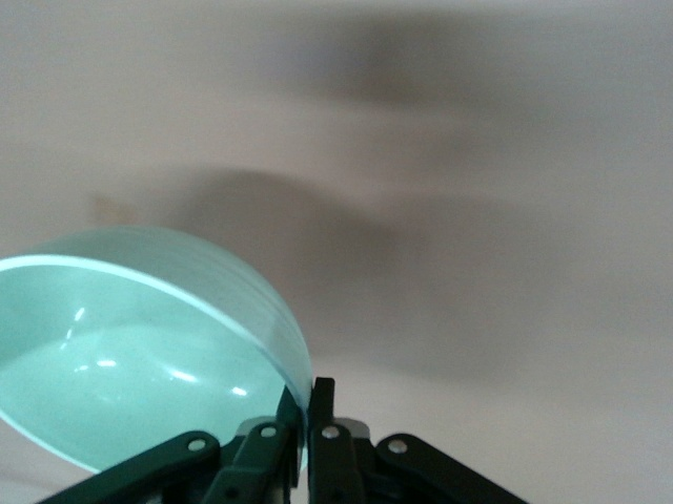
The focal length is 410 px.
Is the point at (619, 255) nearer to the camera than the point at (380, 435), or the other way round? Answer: The point at (619, 255).
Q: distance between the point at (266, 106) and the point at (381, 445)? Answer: ~0.162 m.
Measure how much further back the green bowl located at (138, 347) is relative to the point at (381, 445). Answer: ~0.078 m.
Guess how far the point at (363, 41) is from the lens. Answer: ~0.178 m.
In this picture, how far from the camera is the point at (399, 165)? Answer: ~0.205 m.
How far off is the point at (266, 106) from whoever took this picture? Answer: ~0.201 m.
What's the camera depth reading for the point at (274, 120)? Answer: ~0.204 m.
